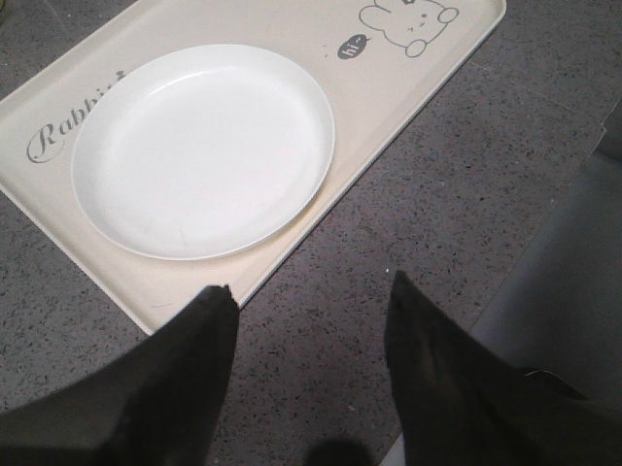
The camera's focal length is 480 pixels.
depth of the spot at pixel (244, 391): 27cm
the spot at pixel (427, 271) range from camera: 29cm
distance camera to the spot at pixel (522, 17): 39cm
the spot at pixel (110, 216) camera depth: 32cm
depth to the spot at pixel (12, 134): 38cm
